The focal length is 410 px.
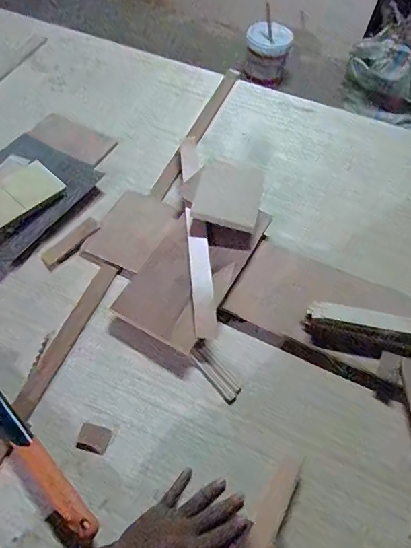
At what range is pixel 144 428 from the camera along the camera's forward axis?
62.5cm

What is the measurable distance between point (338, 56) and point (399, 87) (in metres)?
0.648

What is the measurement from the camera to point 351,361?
707 millimetres

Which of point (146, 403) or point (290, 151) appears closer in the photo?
point (146, 403)

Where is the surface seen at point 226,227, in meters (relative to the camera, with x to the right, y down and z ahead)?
(0.040, -0.089, 0.792)

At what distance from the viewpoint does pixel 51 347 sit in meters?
0.682

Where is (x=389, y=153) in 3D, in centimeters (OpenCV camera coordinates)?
(47.5, -31.0, 106.6)

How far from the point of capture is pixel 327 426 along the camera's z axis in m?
0.648

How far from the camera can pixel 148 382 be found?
661mm

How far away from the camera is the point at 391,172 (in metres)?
1.078

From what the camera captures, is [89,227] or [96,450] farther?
[89,227]

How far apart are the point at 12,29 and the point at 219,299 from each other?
0.925 meters

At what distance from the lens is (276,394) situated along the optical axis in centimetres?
68.5

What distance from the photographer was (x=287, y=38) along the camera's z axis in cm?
221.6

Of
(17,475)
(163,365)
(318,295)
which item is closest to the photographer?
(17,475)

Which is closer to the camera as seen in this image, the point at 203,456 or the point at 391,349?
the point at 203,456

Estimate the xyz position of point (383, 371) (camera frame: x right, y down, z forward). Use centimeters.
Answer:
(30.0, 16.5, 69.5)

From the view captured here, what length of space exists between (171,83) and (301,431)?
101.7 cm

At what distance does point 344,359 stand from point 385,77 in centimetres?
158.9

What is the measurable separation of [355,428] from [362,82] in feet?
5.623

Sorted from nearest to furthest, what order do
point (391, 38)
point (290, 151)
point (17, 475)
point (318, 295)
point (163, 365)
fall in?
point (17, 475) < point (163, 365) < point (318, 295) < point (290, 151) < point (391, 38)

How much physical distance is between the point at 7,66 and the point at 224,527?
44.57 inches

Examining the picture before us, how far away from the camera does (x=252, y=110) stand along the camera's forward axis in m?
1.041
